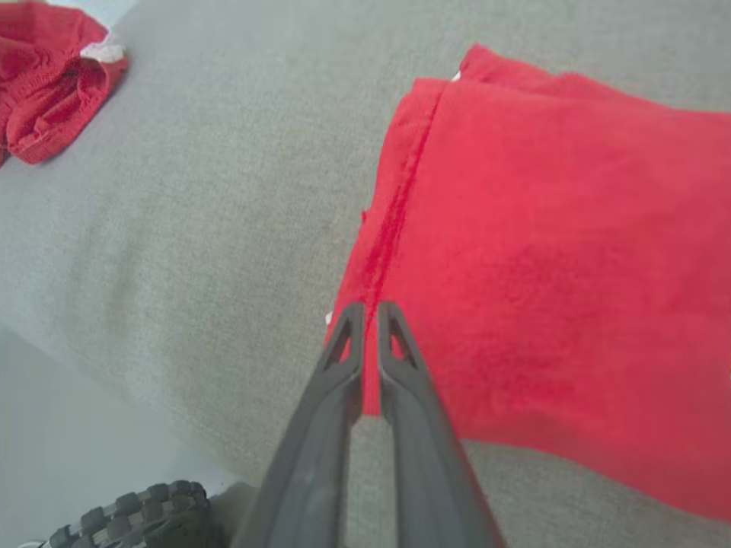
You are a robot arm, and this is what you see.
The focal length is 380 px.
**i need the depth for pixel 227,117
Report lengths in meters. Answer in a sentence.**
The range from the camera to pixel 227,117 is 0.288 m.

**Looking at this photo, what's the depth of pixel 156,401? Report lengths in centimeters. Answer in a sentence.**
From the viewpoint of this photo, pixel 156,401 is 23.3 cm away.

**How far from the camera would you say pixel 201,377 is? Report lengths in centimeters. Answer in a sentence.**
The estimated depth of pixel 201,377 from the camera is 22.3 cm.

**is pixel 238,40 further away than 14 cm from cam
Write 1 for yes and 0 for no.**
1

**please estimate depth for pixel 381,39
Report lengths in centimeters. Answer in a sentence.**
The range from the camera to pixel 381,39 is 26.7 cm.

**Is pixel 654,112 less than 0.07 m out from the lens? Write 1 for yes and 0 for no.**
0

